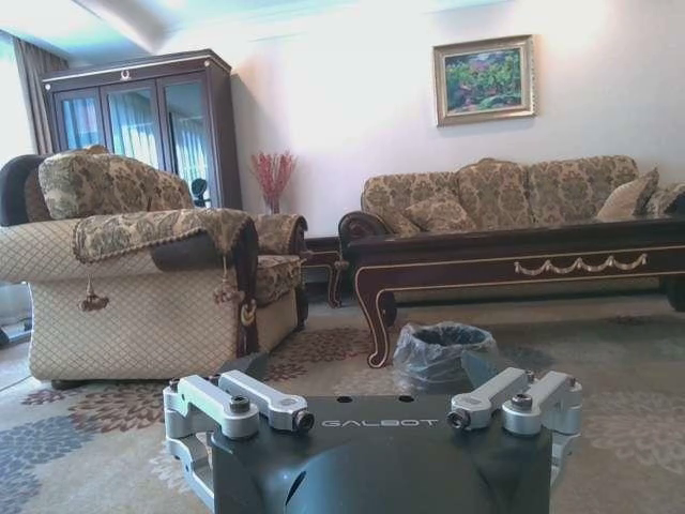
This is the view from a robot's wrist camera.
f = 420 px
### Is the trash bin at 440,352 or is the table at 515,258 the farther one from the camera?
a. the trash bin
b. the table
b

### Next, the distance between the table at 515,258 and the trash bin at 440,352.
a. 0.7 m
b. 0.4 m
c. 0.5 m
a

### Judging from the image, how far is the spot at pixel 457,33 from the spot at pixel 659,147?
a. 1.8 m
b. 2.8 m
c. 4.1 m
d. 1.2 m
a

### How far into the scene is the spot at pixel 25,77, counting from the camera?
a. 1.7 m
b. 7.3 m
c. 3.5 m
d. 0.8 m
c

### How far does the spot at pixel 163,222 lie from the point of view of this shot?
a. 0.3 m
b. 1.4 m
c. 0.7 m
b

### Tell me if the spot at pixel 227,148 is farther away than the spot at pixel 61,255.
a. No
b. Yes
b

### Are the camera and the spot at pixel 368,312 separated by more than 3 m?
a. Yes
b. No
b

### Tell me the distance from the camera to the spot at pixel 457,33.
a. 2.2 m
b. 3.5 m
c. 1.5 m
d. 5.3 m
b

